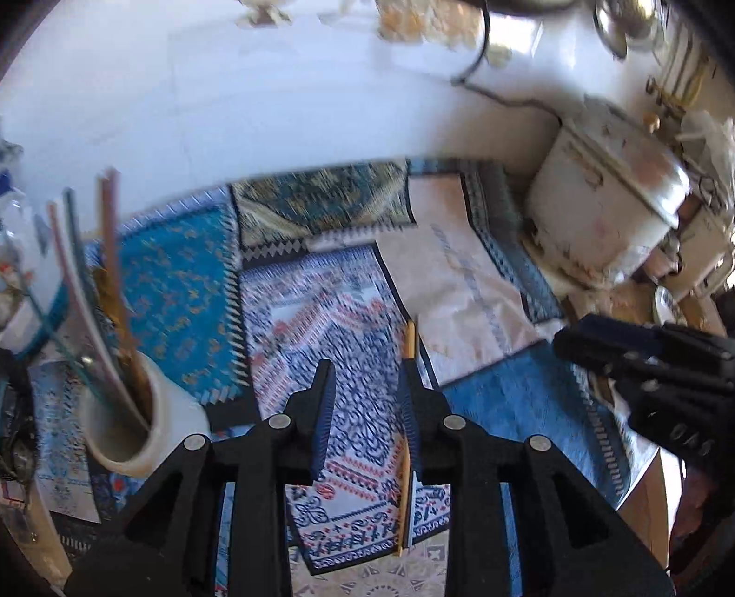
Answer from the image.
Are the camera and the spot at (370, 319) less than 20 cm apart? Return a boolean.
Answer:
False
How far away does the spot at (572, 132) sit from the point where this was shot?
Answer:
27.3 cm.
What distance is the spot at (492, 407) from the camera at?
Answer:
26.1 cm.
